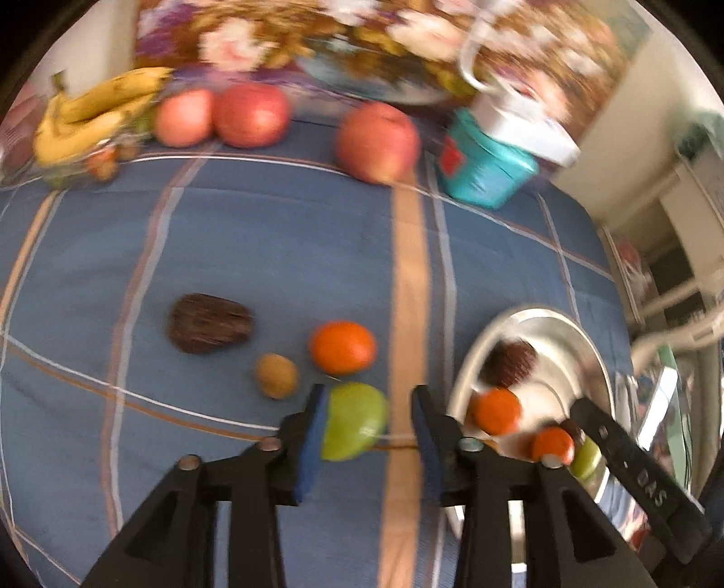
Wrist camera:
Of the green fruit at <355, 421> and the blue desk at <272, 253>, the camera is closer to the green fruit.
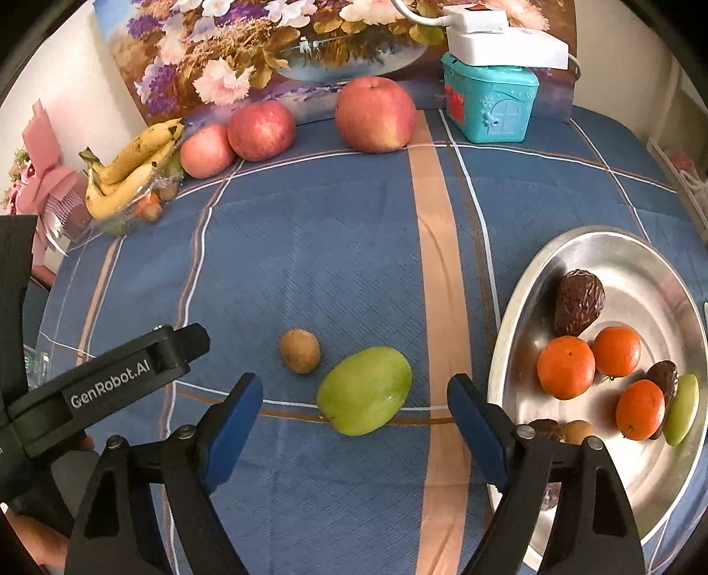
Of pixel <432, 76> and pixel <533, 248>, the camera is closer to pixel <533, 248>.
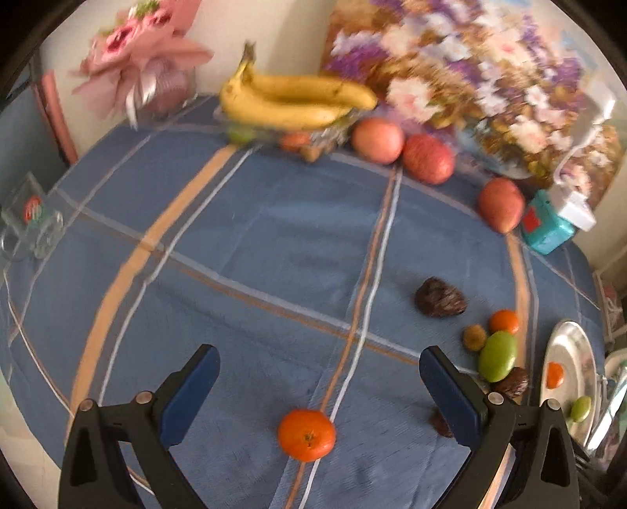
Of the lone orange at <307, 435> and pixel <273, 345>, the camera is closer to the lone orange at <307, 435>.
